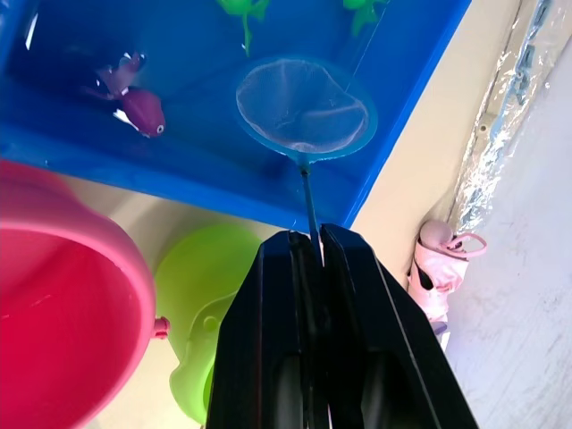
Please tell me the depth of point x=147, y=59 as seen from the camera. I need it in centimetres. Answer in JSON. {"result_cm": 17.3}
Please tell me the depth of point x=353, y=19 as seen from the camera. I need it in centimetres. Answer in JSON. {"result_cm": 24.2}
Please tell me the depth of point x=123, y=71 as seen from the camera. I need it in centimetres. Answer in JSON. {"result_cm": 16.8}
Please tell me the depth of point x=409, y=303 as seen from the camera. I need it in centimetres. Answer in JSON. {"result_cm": 6.4}
